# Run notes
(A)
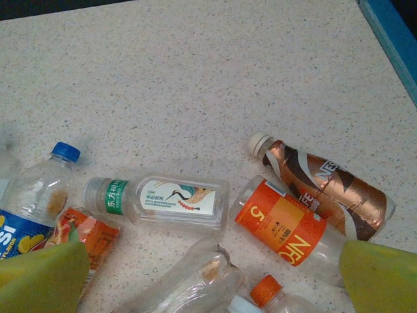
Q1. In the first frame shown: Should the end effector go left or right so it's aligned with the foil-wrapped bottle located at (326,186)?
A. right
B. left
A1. A. right

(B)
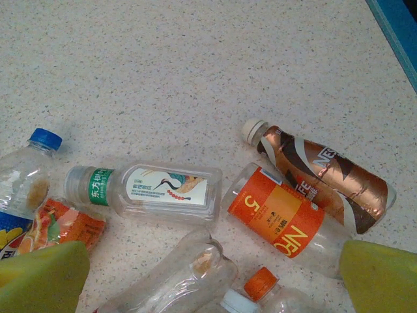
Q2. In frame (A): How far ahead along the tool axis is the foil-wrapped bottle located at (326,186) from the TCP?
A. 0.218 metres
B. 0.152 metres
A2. B. 0.152 metres

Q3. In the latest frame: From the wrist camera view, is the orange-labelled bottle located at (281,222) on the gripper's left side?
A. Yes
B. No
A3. B. No

